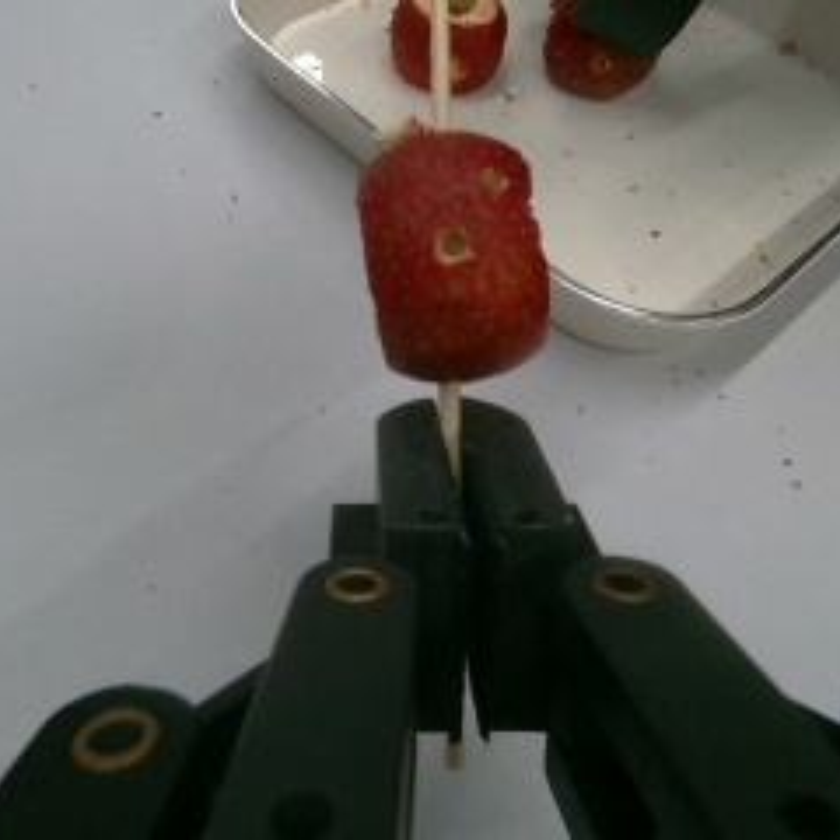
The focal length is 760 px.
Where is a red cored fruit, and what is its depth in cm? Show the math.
Location: (453, 236)
Edge pixels: (438, 134), (473, 380)
Span in pixels = sqrt((473 - 438)**2 + (380 - 134)**2) = 248 px
True span ~ 2.8 cm
Distance from the camera = focal length * true span / span in pixels = 760 * 2.8 / 248 = 8.6 cm
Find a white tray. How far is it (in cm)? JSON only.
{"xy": [719, 183], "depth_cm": 18.6}
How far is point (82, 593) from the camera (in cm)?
12.3
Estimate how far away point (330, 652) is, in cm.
6.2
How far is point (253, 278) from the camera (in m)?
0.161
